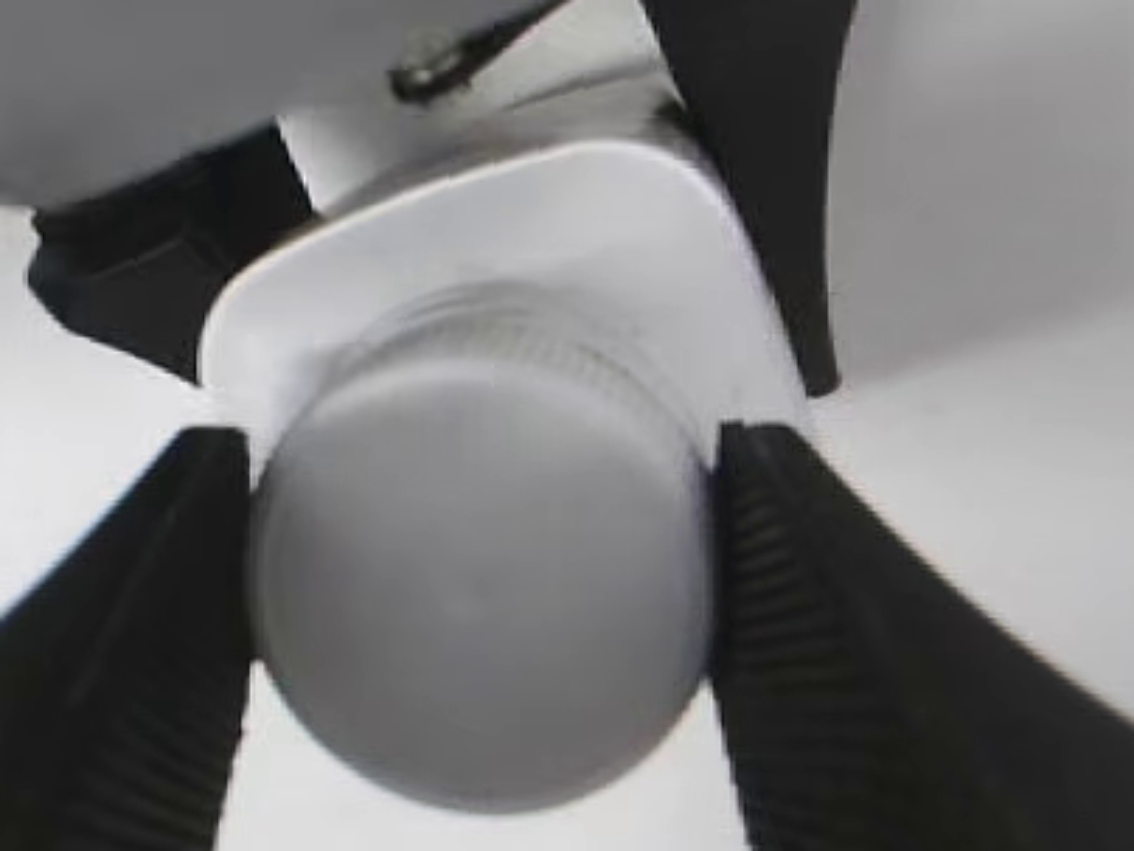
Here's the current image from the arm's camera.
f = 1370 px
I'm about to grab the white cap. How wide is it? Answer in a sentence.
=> It measures about 3.4 cm.
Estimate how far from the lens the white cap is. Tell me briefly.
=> About 10.0 cm.
